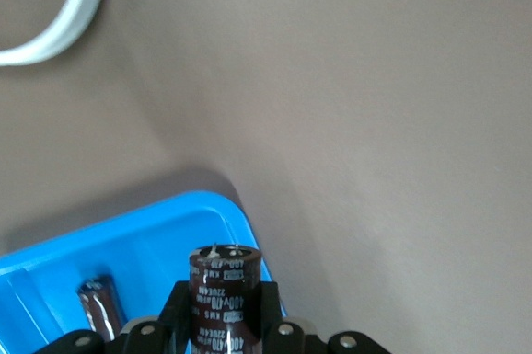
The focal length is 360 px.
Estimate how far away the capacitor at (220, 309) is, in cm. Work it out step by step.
Real size: about 2.7 cm
Endpoints: (192, 310), (261, 309)
Size in pixels = sqrt((261 - 192)^2 + (310 - 309)^2) = 69 px
Distance = focal length * real size / size in pixels = 360 * 2.7 / 69 = 14.1 cm
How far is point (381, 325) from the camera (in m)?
0.327
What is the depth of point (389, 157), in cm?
28.0
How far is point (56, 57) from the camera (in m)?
0.269
